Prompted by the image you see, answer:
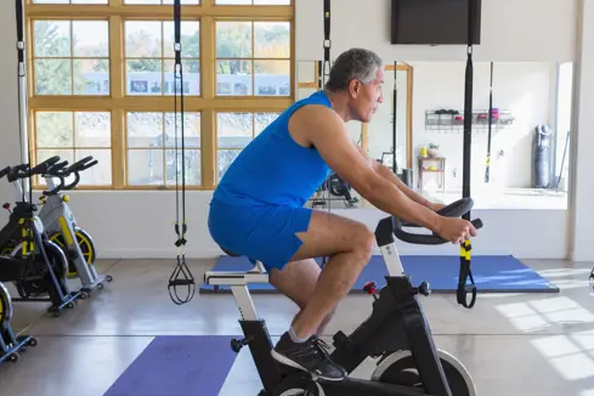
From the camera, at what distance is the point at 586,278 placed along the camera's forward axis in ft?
21.7

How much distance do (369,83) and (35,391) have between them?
2.58 metres

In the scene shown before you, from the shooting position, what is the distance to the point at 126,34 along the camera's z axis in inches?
303

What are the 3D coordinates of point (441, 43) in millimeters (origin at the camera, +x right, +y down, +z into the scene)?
(1498, -1604, 7268)

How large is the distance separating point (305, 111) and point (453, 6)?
505 cm

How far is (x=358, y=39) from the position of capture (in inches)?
291

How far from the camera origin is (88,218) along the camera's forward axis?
7.67 meters

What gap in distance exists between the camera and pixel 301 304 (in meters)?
2.99

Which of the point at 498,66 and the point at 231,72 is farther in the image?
the point at 498,66

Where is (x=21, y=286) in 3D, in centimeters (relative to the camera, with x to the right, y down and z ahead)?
(-219, 70, 570)

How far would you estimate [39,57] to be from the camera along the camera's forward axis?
778cm

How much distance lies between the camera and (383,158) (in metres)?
9.36

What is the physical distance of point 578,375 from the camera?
13.4 feet

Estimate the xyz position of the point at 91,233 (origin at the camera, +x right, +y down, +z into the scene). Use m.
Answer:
(-2.21, 0.39, 7.70)

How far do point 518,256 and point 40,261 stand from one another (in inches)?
190

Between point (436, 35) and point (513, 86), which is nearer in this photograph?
point (436, 35)

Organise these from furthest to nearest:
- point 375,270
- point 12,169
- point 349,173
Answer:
point 375,270, point 12,169, point 349,173

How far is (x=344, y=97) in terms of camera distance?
2.82 m

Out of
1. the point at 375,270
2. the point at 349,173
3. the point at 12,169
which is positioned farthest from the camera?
the point at 375,270

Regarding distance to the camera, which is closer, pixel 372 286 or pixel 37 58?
pixel 372 286

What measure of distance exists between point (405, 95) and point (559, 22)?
285 centimetres

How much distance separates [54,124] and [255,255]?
571 cm

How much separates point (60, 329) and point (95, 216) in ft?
8.68
